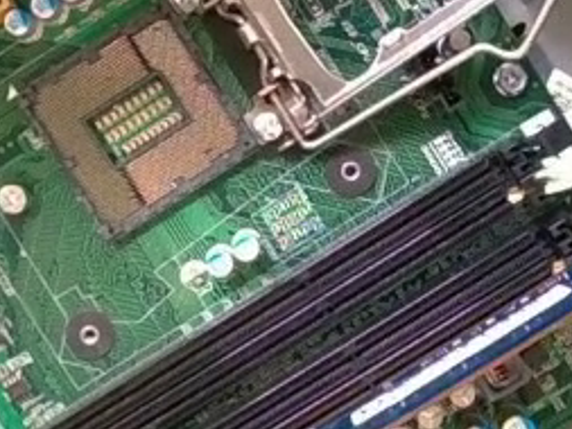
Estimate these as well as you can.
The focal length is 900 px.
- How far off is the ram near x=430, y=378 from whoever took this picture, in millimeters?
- 191 mm.
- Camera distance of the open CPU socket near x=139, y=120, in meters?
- 0.216 m.
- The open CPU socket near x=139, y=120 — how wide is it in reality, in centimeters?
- 4.0 cm.
